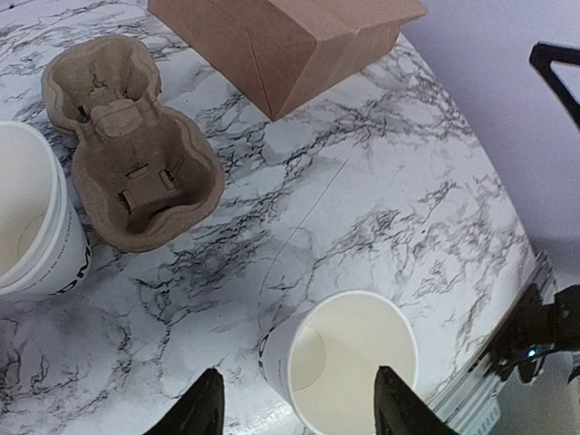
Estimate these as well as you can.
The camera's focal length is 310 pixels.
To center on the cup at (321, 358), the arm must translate right.
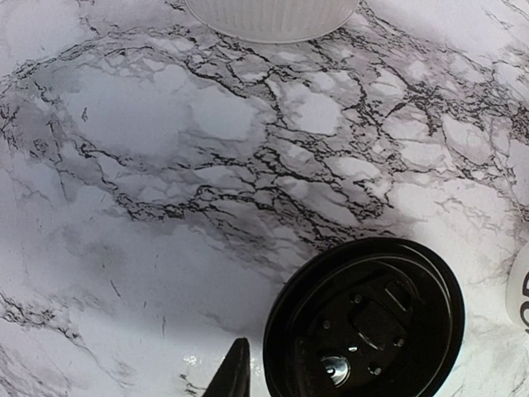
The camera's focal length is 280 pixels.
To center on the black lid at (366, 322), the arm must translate right.
